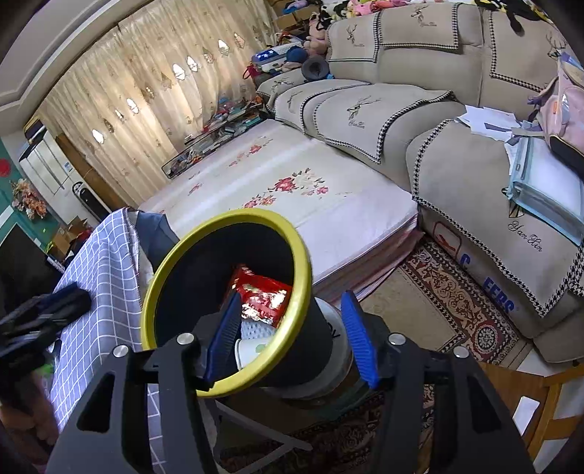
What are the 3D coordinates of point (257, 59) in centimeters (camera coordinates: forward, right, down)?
(163.2, -32.0, -165.7)

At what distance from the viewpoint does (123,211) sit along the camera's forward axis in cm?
40.0

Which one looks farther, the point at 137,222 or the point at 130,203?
the point at 130,203

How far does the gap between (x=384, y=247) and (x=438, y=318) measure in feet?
1.101

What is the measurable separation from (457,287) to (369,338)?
0.867 meters

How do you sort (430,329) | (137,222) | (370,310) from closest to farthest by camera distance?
1. (137,222)
2. (430,329)
3. (370,310)

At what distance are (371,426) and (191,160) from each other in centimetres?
260.5

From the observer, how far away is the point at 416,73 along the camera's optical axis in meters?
0.843

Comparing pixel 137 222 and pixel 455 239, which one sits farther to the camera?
pixel 455 239

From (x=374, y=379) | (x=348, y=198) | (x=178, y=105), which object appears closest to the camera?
(x=374, y=379)

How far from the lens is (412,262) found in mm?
837

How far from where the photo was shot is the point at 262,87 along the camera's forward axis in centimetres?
174.5

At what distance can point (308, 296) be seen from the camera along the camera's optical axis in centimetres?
18.3

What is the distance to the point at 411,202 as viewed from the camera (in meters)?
0.772

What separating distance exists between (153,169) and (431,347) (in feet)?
9.841

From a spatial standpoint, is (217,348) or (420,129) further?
(420,129)

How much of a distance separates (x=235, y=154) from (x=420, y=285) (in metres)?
1.687

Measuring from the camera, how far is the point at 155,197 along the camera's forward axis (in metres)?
2.134

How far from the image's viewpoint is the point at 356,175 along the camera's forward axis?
100.3cm

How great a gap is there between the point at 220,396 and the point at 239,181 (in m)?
1.405

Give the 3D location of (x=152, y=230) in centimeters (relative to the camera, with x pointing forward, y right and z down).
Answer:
(48.5, -34.4, -1.8)

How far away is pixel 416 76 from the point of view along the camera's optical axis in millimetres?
857

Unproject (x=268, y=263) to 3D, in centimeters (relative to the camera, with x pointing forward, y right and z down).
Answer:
(33.7, -3.5, 4.0)
